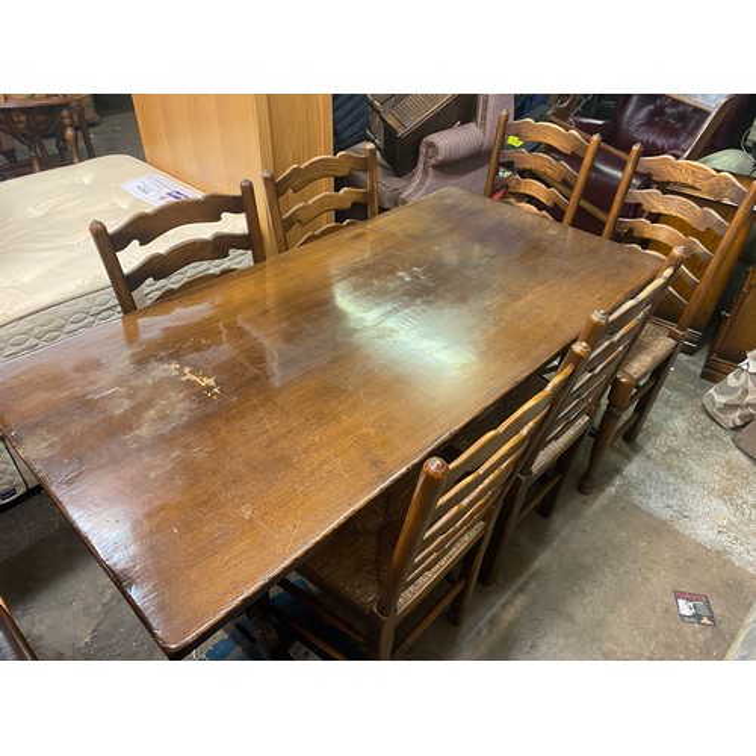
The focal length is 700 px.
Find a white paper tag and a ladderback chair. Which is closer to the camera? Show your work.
White paper tag: pixel (158, 189), depth ~ 246.5 cm
Ladderback chair: pixel (567, 410), depth ~ 156.7 cm
Comparison: 156.7 < 246.5
Answer: ladderback chair
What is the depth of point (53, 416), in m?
1.336
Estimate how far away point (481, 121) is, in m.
2.937
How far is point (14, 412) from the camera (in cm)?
134.2
